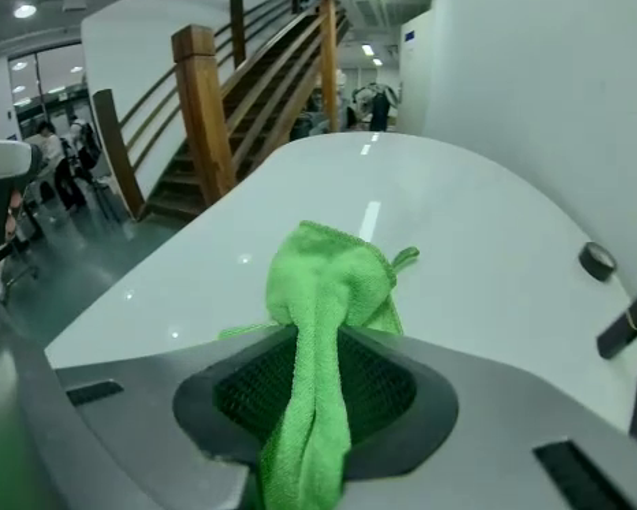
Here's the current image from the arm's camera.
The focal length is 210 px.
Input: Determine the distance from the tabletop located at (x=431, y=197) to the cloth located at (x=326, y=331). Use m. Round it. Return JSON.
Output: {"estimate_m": 0.24}
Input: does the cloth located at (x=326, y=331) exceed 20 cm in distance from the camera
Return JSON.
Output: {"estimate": false}
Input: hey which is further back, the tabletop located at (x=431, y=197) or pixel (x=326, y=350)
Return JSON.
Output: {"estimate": "tabletop located at (x=431, y=197)"}
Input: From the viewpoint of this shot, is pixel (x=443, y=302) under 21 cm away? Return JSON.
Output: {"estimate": true}
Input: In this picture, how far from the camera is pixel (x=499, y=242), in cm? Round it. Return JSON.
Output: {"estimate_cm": 17}
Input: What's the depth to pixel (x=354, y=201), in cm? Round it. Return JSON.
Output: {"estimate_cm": 25}
